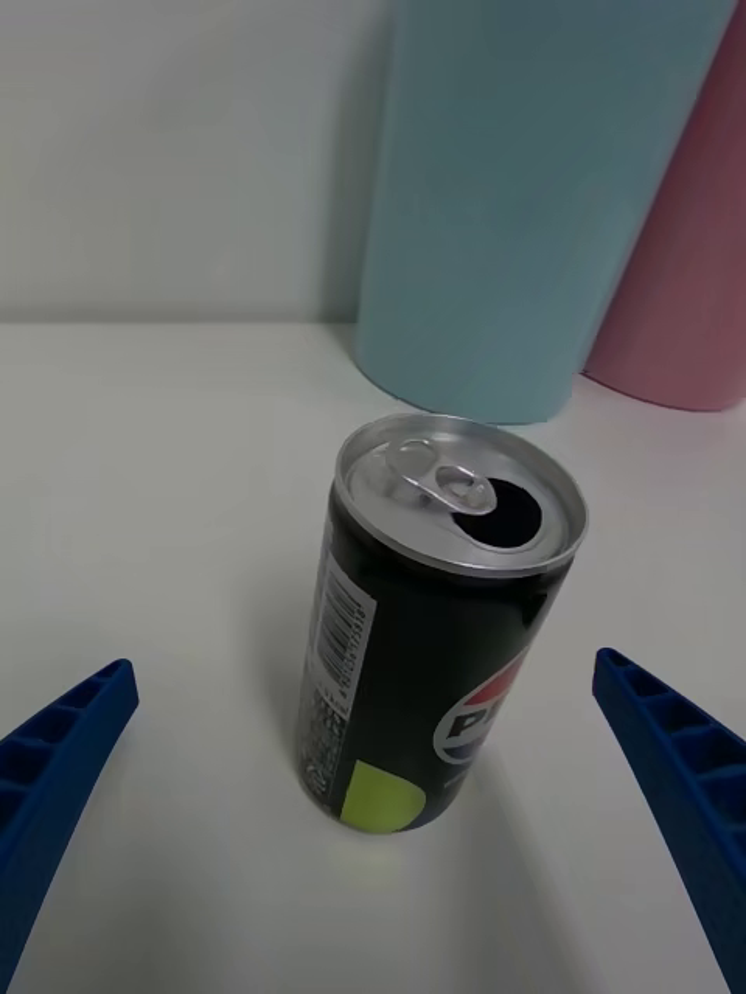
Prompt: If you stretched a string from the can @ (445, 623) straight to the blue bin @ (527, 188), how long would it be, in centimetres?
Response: 24.9 cm

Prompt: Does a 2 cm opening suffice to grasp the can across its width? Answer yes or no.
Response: no

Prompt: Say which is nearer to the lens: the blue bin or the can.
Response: the can

